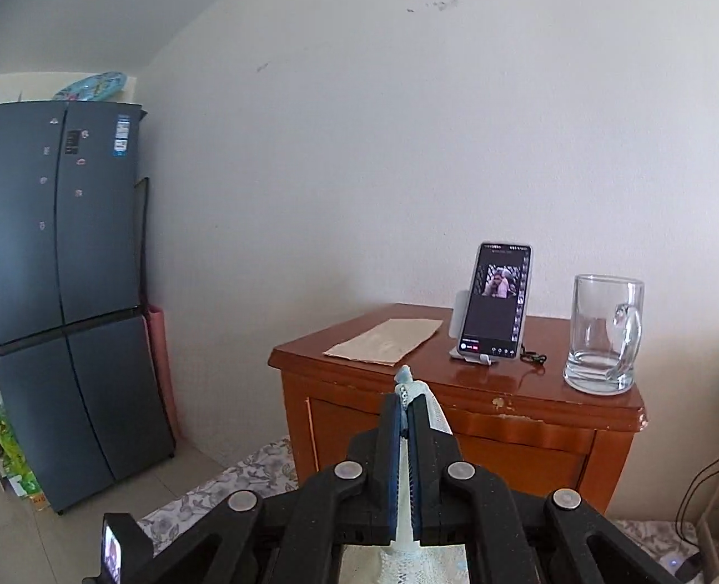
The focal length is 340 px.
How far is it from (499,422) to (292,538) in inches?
13.13

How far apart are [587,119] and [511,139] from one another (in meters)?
0.179

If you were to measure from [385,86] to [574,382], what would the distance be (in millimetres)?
788

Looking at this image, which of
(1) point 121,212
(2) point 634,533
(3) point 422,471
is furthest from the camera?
(1) point 121,212

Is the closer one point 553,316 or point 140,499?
point 553,316

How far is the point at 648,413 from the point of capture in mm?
500

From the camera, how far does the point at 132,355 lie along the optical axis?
1.356 metres

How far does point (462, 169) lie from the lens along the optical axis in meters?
0.685

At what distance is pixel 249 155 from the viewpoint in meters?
1.036

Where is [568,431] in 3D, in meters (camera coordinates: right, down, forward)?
(0.215, 0.144, 0.284)

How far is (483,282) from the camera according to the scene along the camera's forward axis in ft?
1.385

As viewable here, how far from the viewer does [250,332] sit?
3.726 feet

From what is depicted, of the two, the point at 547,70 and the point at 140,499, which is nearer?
the point at 547,70

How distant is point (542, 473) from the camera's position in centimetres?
30.8

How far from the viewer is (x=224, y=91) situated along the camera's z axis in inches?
43.10

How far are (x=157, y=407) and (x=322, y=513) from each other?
5.997 feet

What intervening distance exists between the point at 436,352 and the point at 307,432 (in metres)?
0.235

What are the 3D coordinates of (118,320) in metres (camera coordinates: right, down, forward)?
(-1.141, 0.109, 1.305)

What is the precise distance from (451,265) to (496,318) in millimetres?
354

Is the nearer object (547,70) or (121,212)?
(547,70)

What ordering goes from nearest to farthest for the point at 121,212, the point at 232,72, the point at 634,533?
1. the point at 634,533
2. the point at 232,72
3. the point at 121,212

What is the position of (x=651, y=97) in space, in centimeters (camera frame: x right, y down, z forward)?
(58.9, -43.0, 42.5)

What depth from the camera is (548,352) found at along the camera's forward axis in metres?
0.410
